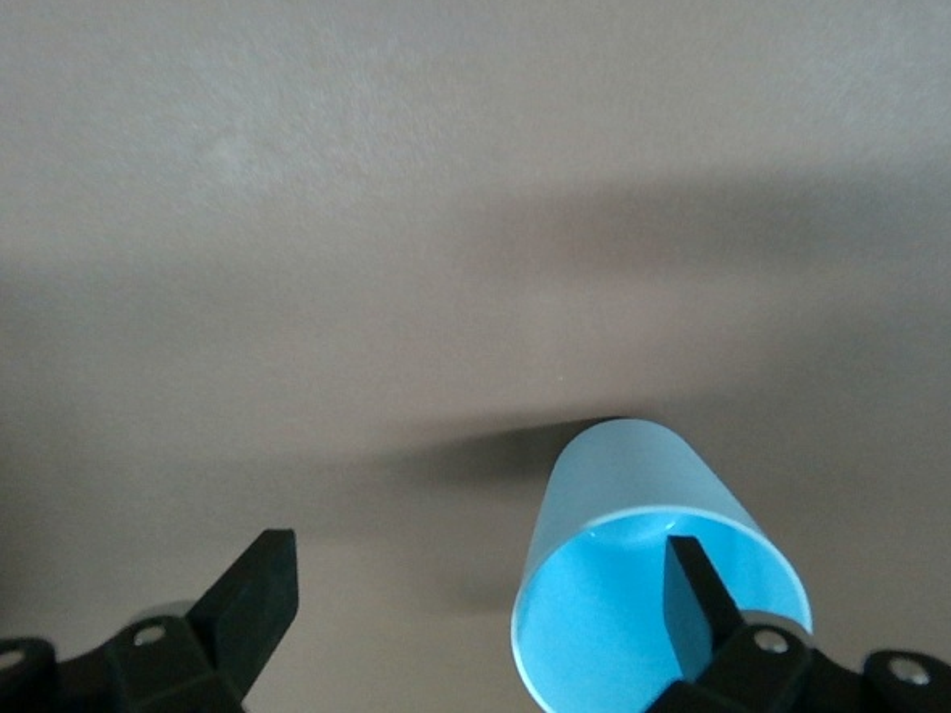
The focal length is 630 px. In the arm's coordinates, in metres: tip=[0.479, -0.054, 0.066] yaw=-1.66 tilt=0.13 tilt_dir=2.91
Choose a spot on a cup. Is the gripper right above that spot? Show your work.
Cup: at (629, 486)
Going straight down, the gripper lands at: (497, 452)
Offset right in the image ≈ 0.040 m
Offset up in the image ≈ 0.018 m (measured parallel to the ground, though from here the point appears below the landing spot)
Image right, in the arm's axes = (cos(yaw), sin(yaw)) = (cos(-1.66), sin(-1.66)) = (-0.089, -0.996)
Image up, in the arm's axes = (-sin(yaw), cos(yaw)) = (0.996, -0.089)
Move = offset right * image right + offset up * image up = 0.040 * (-0.089, -0.996) + 0.018 * (0.996, -0.089) = (0.014, -0.041) m
New position = tip + move = (0.479, -0.054) + (0.014, -0.041) = (0.493, -0.095) m
Length of the move = sqrt(0.014^2 + (-0.041)^2) = 0.043 m
Lined up (within 0.02 m)? 0.043 >= 0.02, so no
